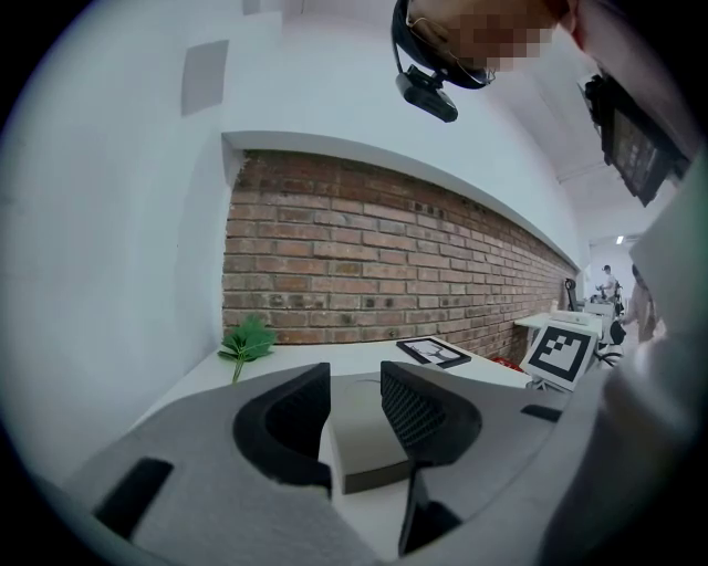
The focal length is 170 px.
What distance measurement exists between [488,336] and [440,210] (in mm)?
767

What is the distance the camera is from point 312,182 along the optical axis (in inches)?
21.42

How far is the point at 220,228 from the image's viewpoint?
1.430 feet

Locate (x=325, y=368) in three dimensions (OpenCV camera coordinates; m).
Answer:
(-0.017, 0.054, 0.095)

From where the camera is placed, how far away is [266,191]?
0.499 metres

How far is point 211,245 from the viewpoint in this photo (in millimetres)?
399

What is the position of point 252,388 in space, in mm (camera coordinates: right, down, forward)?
(-45, 48, 60)

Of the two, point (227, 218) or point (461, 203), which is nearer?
point (227, 218)

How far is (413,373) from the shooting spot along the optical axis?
3.06 inches

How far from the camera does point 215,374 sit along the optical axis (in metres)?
0.280

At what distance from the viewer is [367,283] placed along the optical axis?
0.596m

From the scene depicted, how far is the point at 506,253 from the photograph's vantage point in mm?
860

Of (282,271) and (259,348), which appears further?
(282,271)

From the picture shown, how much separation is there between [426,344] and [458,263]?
43.4 cm

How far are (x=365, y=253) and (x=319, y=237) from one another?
0.174 metres

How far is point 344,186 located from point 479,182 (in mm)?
613

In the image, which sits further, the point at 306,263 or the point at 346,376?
the point at 306,263

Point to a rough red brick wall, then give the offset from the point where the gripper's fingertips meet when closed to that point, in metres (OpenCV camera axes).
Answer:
(387, 255), offset (0.121, -0.151, 0.511)
